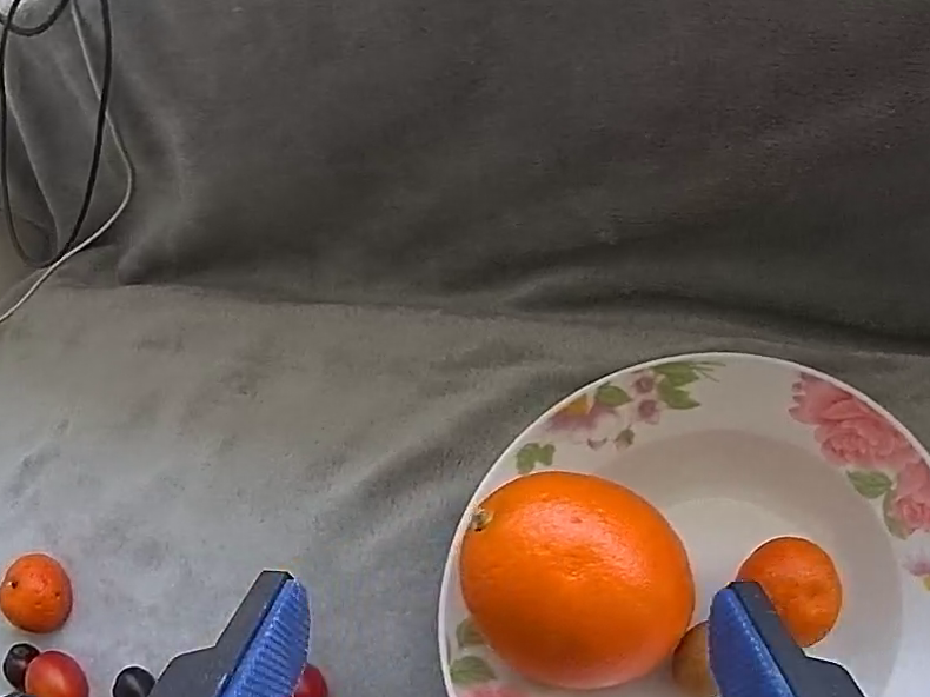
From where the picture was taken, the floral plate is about 0.25 m away.
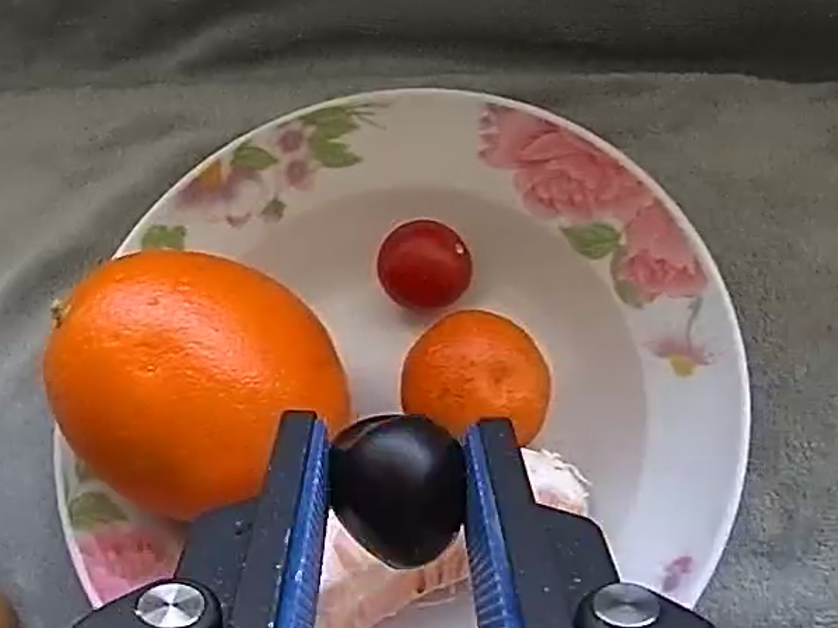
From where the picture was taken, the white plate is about 0.22 m away.
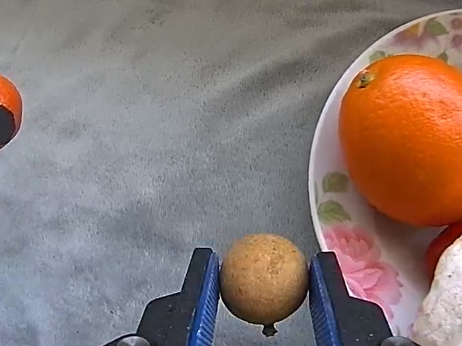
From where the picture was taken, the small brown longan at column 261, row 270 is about 0.11 m away.
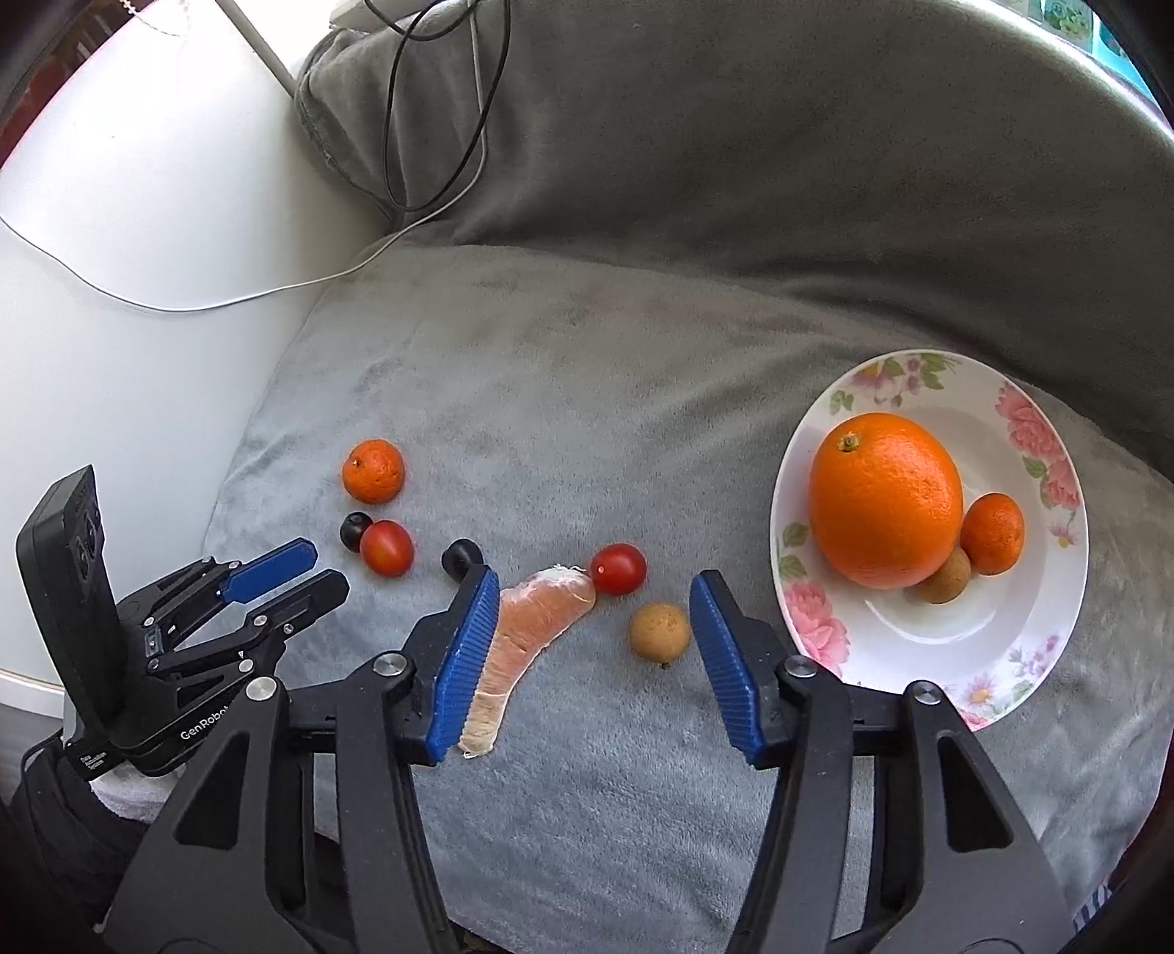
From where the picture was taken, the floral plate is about 0.16 m away.
